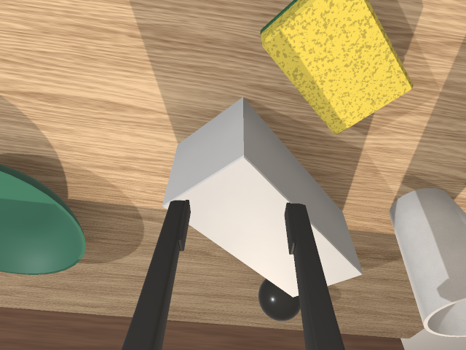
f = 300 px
The along-axis distance from the fingertips to the box at pixel <253, 197> works out to forty-five millimetres.
The approach depth from the fingertips to the sponge at pixel <336, 58> is about ninety-three millimetres.
The fingertips would draw level with the bowl at pixel <36, 227> after a forward move of one hundred eleven millimetres.
In the pointing direction, the distance still to close between the jaws and the ball at pixel <277, 302> is seventy-four millimetres.
From the fingertips, the distance to pixel <365, 23> comes to one hundred twenty-eight millimetres.
The estimated depth of the cup at pixel <434, 257> from the camera is two hundred forty-one millimetres.
The gap between the jaw tips and pixel <121, 216> is about two hundred twenty-seven millimetres.
